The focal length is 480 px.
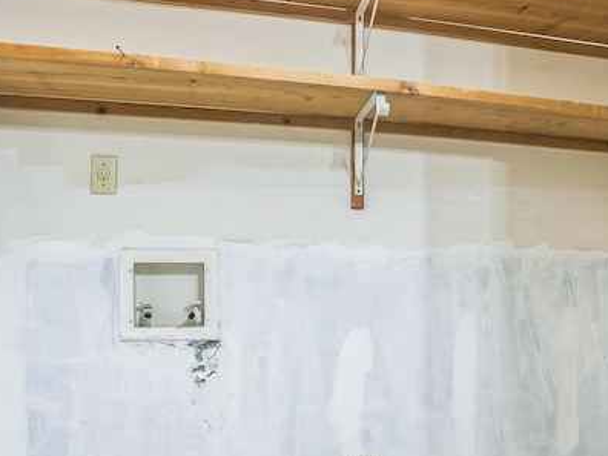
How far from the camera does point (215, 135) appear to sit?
1.55 m

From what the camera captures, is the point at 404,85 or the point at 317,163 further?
the point at 317,163

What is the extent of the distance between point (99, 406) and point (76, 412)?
2.5 inches

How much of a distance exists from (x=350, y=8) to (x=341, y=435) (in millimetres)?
1384

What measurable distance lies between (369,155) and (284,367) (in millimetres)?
745

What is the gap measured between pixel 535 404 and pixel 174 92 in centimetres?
156

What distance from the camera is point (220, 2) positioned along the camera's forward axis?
156cm

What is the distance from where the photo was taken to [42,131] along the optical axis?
150cm

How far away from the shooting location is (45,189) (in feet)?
4.90

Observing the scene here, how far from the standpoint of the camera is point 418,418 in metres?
1.57

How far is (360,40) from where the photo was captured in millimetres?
1574

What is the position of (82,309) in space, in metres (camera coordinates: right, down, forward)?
(-0.64, 0.24, 1.48)

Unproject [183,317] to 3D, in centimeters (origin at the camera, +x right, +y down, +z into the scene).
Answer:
(-37, 28, 154)

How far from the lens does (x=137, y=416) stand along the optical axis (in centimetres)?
149

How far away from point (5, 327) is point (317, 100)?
110 cm

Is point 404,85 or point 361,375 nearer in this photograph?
point 404,85

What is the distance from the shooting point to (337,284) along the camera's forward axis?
5.14 feet

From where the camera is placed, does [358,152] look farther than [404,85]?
Yes

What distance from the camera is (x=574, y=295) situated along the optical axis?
5.43ft

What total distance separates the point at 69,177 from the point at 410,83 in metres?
1.01

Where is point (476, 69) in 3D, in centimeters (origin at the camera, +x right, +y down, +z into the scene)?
(61, -55, 166)
